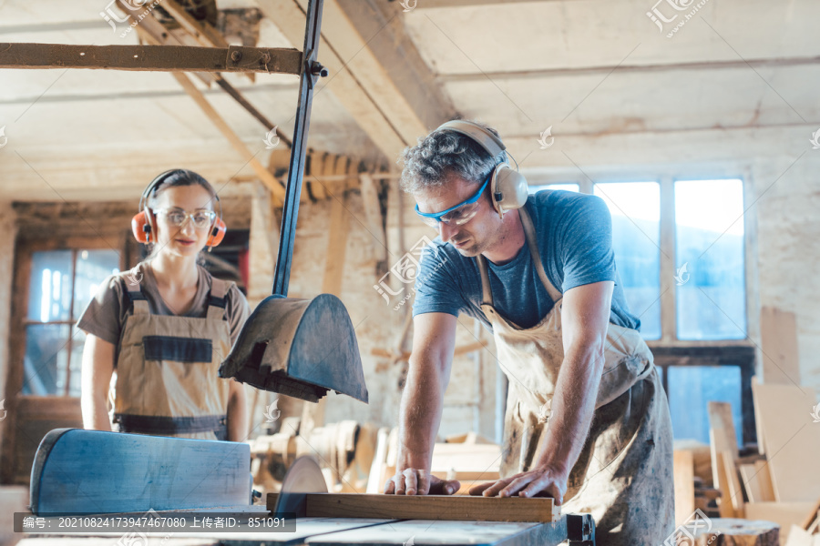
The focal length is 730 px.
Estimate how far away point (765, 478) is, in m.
5.55
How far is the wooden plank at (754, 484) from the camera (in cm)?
551.6
